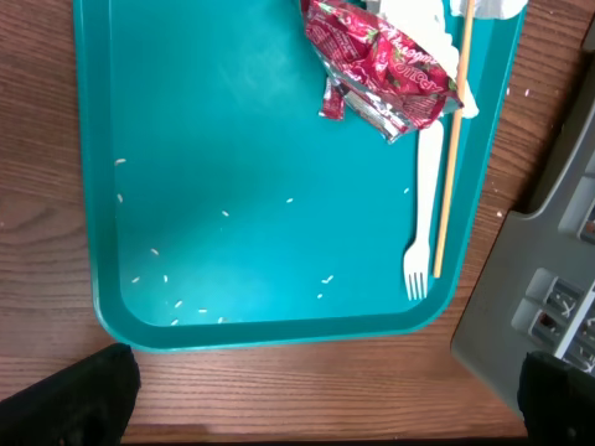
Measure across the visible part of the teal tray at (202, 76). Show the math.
Physical size ≈ 30.1 cm
Edges: (83, 175), (482, 175)
Size in the image = 482 − 83 = 399 px
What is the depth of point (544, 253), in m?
0.35
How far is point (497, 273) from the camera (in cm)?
39.0
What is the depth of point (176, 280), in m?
0.31
